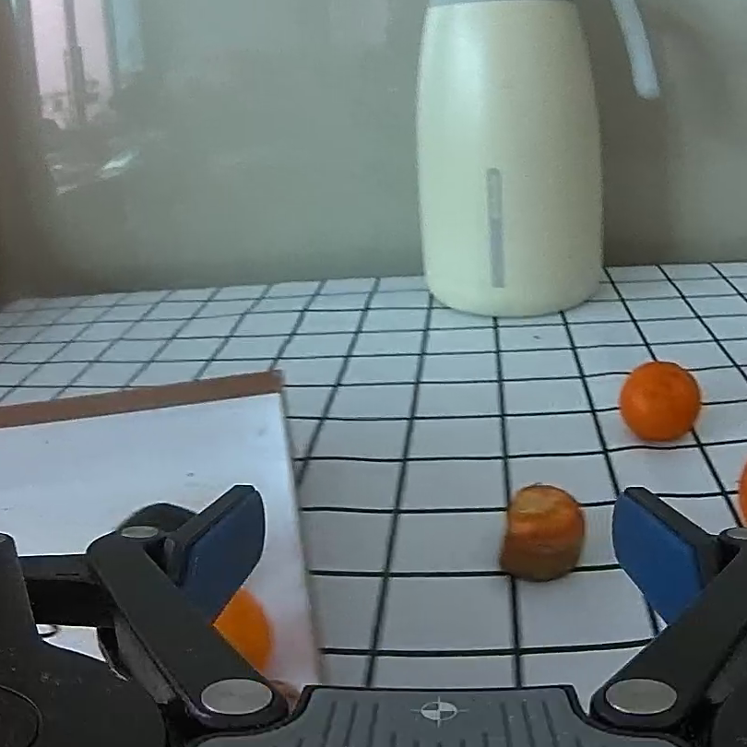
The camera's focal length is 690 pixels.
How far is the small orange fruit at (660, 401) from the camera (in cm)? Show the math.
Real size ≈ 3.8 cm
Opposite edges: (660, 361), (660, 442)
Size in pixels = 442 - 361 = 81 px
Distance = focal length · real size / size in pixels = 690 · 3.8 / 81 = 32.4 cm
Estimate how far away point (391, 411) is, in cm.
36.7
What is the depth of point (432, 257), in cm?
48.9
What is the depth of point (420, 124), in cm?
46.3
